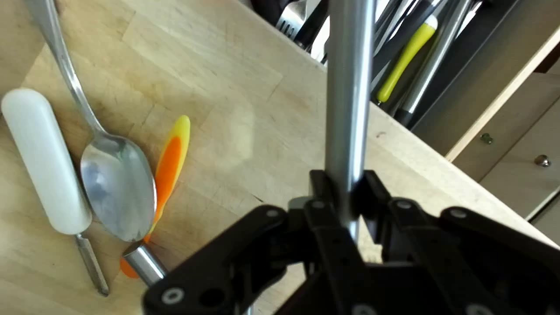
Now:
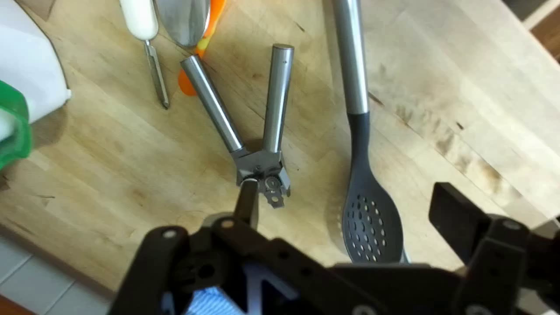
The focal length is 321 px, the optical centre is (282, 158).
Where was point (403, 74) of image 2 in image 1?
hidden
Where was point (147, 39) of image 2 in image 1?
[78, 233]
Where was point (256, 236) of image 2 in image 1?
on the gripper
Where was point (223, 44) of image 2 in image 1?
[172, 223]
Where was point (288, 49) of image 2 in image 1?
hidden
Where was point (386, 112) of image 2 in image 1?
hidden
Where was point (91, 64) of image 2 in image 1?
[2, 261]
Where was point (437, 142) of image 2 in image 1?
hidden
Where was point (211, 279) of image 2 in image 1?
on the gripper
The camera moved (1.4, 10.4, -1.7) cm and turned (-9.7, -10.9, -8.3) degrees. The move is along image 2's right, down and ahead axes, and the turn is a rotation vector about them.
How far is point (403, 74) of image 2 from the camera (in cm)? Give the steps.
Same point in image 1: hidden, so can't triangulate
Estimated depth ≈ 28.7 cm
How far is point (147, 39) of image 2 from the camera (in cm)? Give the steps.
Same point in image 1: (78, 233)
Lens distortion: small
Corrected for the turn = (78, 233) rotated by (9.7, 10.9, 8.3) degrees = (154, 150)
Parallax in y = 150 − 39 = 111 px
Pixels from centre = 150 − 158 = -8 px
Depth = (focal length × move down − pixels from centre × move ahead) / parallax = (321 × 10.4 − (-8) × (-1.7)) / 111 = (3338.4 − 13.6) / 111 = 3324.8 / 111 = 30.0 cm
